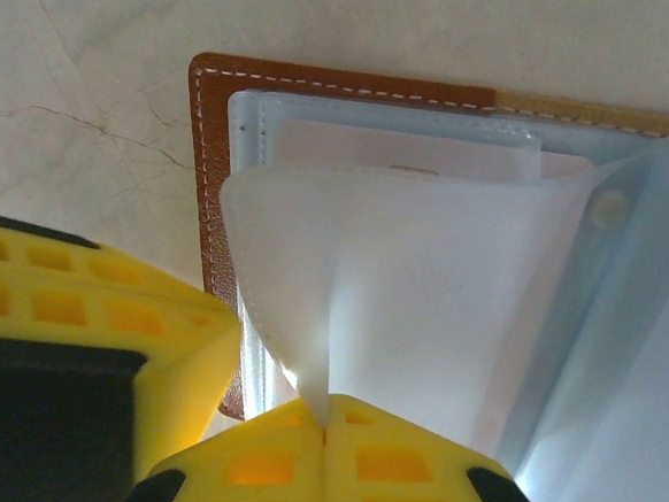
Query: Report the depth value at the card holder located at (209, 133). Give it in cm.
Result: From where the picture was taken, the card holder located at (209, 133) is about 10.2 cm away.
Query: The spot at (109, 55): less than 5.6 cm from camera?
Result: nope
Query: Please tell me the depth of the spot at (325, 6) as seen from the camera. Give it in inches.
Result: Relative to the camera, the spot at (325, 6) sits at a depth of 3.2 in.
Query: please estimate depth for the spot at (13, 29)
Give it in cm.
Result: Along the camera's viewing axis, the spot at (13, 29) is 11.0 cm out.
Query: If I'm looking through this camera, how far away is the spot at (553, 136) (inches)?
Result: The depth of the spot at (553, 136) is 3.0 in.
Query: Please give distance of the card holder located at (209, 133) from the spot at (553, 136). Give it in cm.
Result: Taking depth into account, the card holder located at (209, 133) and the spot at (553, 136) are 7.0 cm apart.
